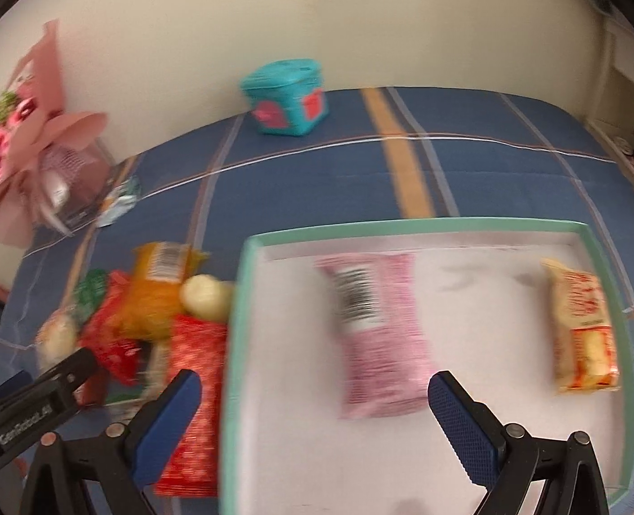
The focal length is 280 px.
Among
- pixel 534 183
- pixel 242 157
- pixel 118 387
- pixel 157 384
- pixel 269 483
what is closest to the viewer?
pixel 269 483

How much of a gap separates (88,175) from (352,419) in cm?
50.9

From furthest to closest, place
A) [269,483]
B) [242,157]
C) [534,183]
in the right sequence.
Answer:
[242,157] → [534,183] → [269,483]

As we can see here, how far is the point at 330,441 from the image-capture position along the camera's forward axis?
0.142 metres

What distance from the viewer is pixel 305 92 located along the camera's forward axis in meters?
0.284

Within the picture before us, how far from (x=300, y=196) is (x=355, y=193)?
51 mm

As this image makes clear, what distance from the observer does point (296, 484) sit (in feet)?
0.421

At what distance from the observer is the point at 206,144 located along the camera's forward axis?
362 mm

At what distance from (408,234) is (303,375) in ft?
0.399

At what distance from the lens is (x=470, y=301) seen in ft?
0.568

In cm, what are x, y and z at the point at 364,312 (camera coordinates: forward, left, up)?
(14.7, -2.6, -3.0)

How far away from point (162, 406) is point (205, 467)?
0.331 feet

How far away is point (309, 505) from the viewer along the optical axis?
119 mm

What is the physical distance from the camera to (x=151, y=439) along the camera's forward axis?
5.6cm

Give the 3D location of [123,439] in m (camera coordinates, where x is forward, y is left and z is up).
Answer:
(0.050, 0.054, -0.048)

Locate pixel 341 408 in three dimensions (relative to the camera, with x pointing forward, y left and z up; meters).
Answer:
(0.152, -0.016, -0.092)

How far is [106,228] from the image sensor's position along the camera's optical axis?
0.311 m

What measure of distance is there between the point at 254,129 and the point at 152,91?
0.211 m

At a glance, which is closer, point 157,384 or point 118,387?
point 157,384

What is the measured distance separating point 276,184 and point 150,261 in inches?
5.63

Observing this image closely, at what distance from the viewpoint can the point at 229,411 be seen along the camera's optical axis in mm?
137

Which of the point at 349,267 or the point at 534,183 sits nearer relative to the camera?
the point at 349,267

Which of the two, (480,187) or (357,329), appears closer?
(357,329)
